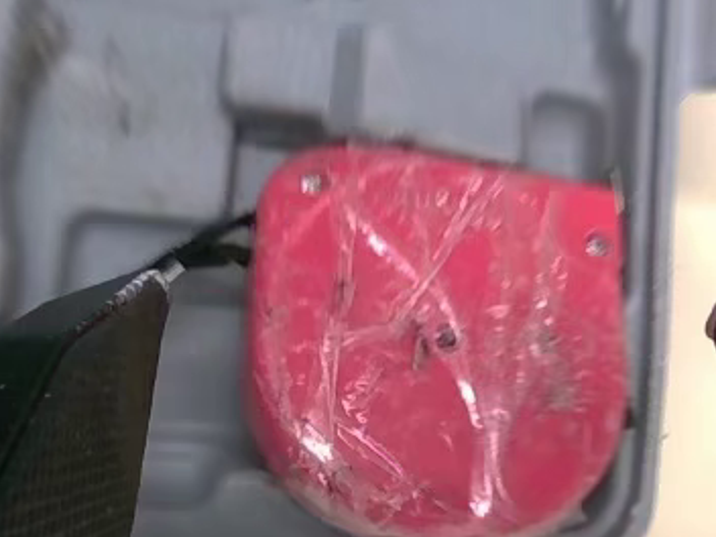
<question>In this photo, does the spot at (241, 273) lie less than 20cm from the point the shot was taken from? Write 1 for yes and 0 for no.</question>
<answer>1</answer>
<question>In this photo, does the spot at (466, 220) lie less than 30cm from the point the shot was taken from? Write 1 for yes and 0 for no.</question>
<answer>1</answer>
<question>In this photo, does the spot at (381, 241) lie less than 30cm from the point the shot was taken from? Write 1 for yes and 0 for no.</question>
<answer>1</answer>
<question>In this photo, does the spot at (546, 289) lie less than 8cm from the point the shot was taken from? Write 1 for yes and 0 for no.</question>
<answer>0</answer>
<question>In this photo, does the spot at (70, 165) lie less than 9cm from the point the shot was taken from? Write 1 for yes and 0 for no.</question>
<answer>0</answer>
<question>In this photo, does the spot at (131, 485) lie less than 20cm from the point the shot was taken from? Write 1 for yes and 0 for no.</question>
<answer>1</answer>
